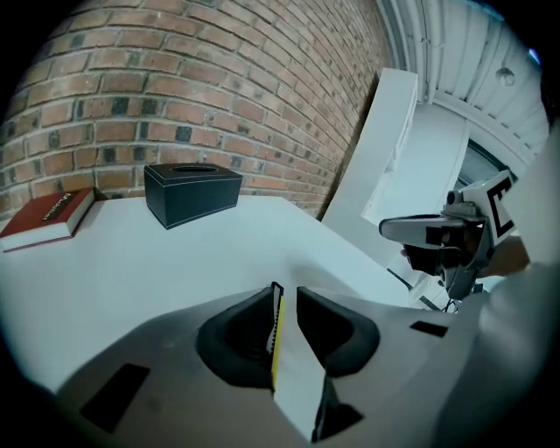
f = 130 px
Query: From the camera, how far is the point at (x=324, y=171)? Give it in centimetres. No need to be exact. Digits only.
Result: 79
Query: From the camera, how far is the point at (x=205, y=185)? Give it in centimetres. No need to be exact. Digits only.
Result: 24
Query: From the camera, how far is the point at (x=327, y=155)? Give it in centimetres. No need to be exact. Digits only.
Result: 72
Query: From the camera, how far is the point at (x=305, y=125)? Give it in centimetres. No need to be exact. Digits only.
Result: 49
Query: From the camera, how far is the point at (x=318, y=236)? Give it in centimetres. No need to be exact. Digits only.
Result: 38
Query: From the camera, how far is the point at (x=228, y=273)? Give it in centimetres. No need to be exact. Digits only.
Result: 18
